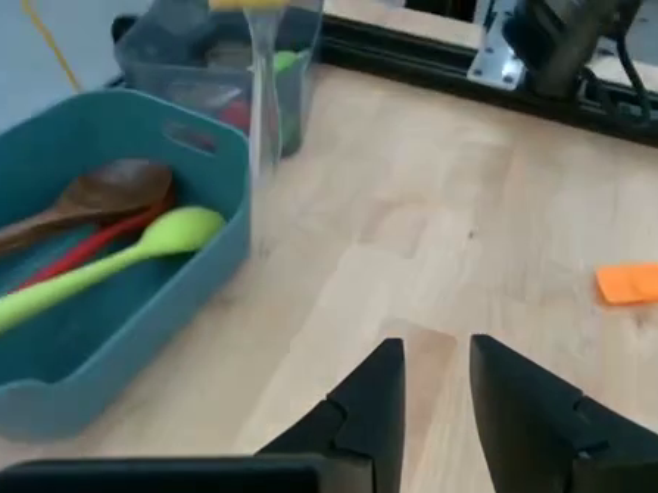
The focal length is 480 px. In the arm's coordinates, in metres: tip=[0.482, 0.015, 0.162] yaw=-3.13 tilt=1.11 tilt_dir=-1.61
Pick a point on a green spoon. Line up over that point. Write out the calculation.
Green spoon: at (183, 230)
Where the gripper would land: below the picture
Offset right in the picture ≈ -0.131 m
Offset up in the picture ≈ 0.168 m
Picture right, in the arm's axes = (cos(yaw), sin(yaw)) = (cos(-3.13), sin(-3.13)) = (-1.000, -0.012)
Picture up, in the arm's axes = (-sin(yaw), cos(yaw)) = (0.012, -1.000)
Move = offset right · picture right + offset up · picture up = -0.131 · (-1.000, -0.012) + 0.168 · (0.012, -1.000) = (0.133, -0.166) m
Target = tip + move = (0.482, 0.015) + (0.133, -0.166) = (0.615, -0.151) m
Distance to move = √(0.133² + (-0.166)²) = 0.213 m
Already lined up (within 0.02 m)? 0.213 ≥ 0.02, so no
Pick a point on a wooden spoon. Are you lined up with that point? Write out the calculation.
Wooden spoon: at (121, 189)
Where the gripper would land: below the picture
Offset right in the picture ≈ -0.178 m
Offset up in the picture ≈ 0.193 m
Picture right, in the arm's axes = (cos(yaw), sin(yaw)) = (cos(-3.13), sin(-3.13)) = (-1.000, -0.012)
Picture up, in the arm's axes = (-sin(yaw), cos(yaw)) = (0.012, -1.000)
Move = offset right · picture right + offset up · picture up = -0.178 · (-1.000, -0.012) + 0.193 · (0.012, -1.000) = (0.180, -0.191) m
Target = tip + move = (0.482, 0.015) + (0.180, -0.191) = (0.662, -0.176) m
Distance to move = √(0.180² + (-0.191)²) = 0.262 m
Lined up (within 0.02 m)? 0.262 ≥ 0.02, so no
